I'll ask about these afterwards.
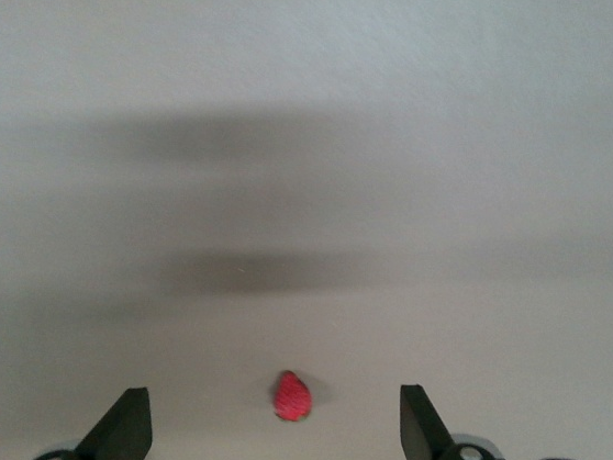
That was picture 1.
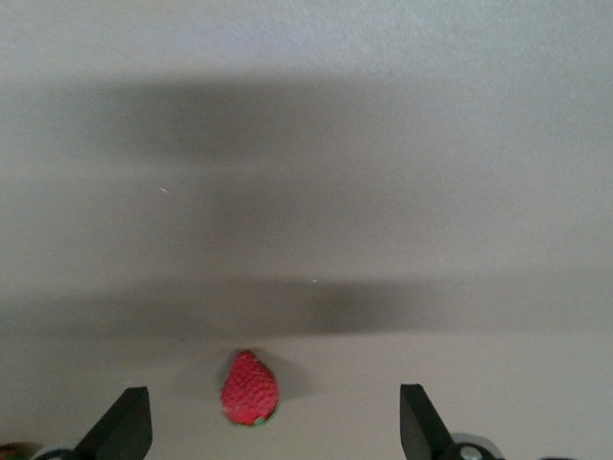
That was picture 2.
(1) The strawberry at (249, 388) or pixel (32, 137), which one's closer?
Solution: Pixel (32, 137).
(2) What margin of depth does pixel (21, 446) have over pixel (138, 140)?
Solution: 3.1 inches.
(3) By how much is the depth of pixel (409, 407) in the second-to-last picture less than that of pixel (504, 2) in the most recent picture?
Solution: 1.2 inches.
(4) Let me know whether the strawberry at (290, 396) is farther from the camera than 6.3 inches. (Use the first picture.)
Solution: Yes.
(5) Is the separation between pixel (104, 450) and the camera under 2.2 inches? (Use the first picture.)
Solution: No.
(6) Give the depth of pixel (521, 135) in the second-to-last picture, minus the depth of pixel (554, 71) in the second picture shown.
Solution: 4.3 inches.
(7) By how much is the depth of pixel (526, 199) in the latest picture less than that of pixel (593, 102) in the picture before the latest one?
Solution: 3.2 inches.
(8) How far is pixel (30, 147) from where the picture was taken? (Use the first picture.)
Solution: 11.0 inches.
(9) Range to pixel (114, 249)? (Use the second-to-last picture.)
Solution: 12.0 inches.
